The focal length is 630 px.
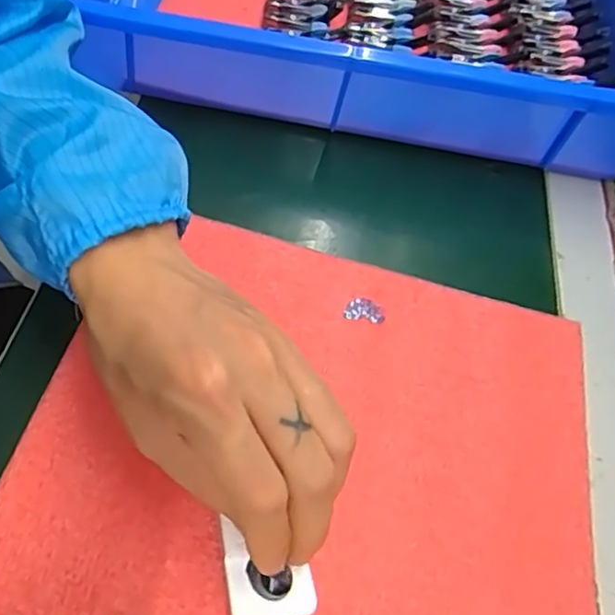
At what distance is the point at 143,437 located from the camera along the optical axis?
9.96 inches

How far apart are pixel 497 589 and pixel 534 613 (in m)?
0.016

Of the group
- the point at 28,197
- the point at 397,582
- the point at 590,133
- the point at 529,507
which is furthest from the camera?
the point at 590,133

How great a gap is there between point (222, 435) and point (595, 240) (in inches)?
12.50

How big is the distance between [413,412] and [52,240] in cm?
20.0

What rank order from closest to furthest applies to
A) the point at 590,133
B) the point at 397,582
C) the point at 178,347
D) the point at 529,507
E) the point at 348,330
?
the point at 178,347 → the point at 397,582 → the point at 529,507 → the point at 348,330 → the point at 590,133

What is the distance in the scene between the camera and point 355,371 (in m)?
0.348

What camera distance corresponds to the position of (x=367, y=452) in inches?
12.87

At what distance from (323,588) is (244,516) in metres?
0.079

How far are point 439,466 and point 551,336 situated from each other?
0.106 metres

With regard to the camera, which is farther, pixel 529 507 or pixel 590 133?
pixel 590 133

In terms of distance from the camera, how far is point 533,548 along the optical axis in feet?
1.045

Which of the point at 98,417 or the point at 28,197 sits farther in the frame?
the point at 98,417

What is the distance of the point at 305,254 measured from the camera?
14.97 inches

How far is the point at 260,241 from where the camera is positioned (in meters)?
0.381

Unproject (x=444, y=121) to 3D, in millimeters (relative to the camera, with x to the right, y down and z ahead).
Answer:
(91, -127, 429)

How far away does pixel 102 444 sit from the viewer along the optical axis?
0.301 meters

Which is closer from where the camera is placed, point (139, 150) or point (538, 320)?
point (139, 150)

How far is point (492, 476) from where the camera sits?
0.334 meters

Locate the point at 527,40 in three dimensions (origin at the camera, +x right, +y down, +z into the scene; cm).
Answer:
(17.5, -21.5, 51.0)

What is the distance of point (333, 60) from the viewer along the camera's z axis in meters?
0.383

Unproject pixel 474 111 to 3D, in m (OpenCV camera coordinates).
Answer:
(0.107, -0.129, 0.417)

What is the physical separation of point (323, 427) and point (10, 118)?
19.9 centimetres
